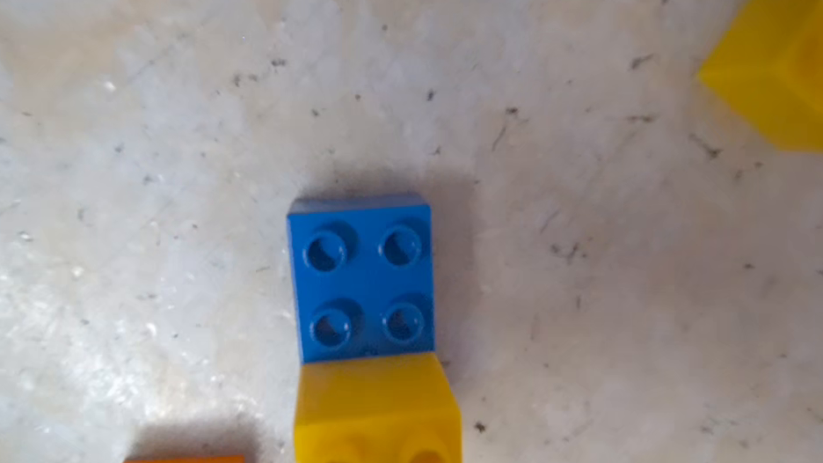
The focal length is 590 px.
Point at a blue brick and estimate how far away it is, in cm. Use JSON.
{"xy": [360, 245], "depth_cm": 13.0}
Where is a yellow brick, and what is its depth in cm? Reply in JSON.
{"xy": [378, 421], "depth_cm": 11.1}
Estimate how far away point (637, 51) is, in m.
0.146
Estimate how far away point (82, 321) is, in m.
0.147
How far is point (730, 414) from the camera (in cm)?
17.6
